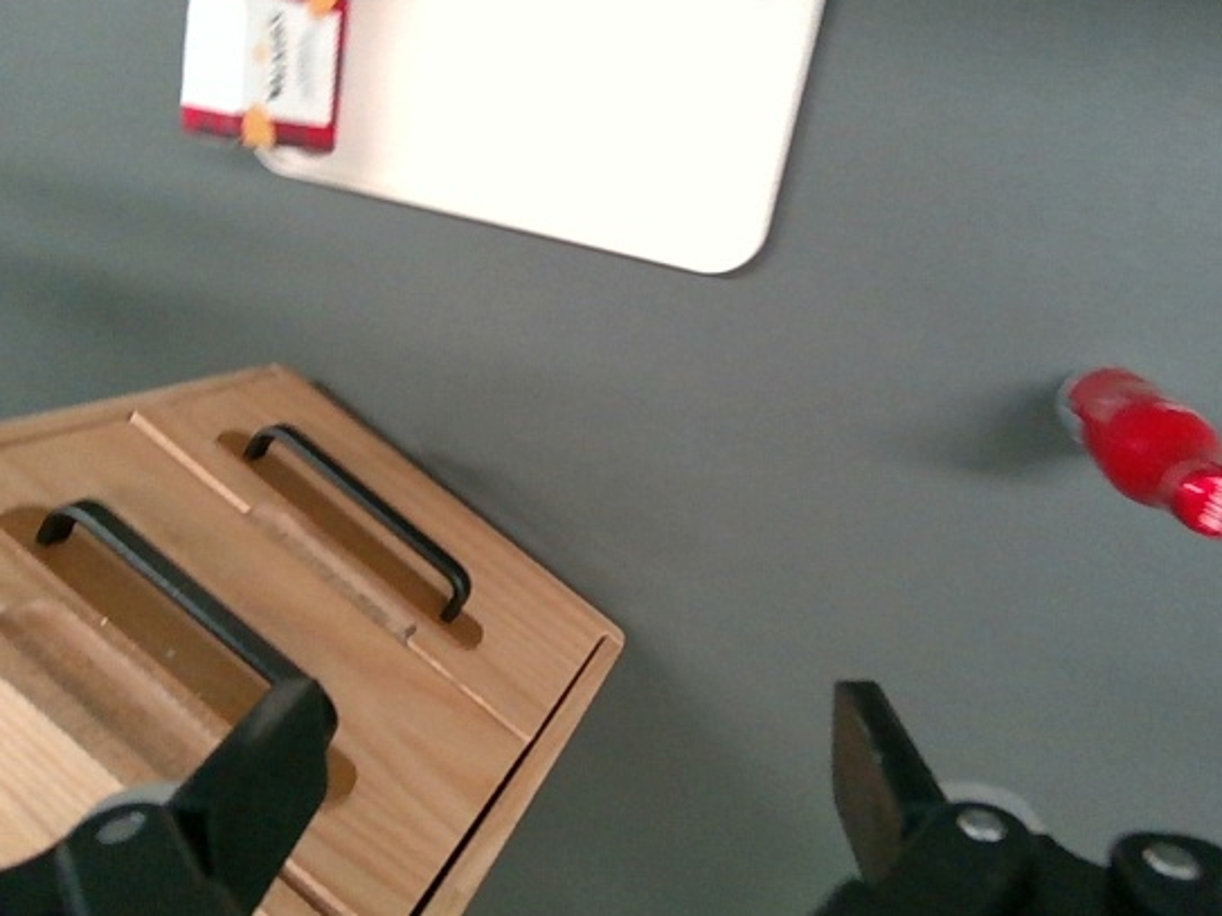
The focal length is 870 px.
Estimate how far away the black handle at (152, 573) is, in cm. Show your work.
Physical span: about 12.6 cm
Endpoints: (51, 512), (280, 651)
Span in the image = sqrt((280 - 51)^2 + (651 - 512)^2) = 268 px
Distance = focal length * physical span / span in the image = 870 * 12.6 / 268 = 40.9 cm
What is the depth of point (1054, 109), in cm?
50.2
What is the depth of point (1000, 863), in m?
0.088
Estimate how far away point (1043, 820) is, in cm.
59.5
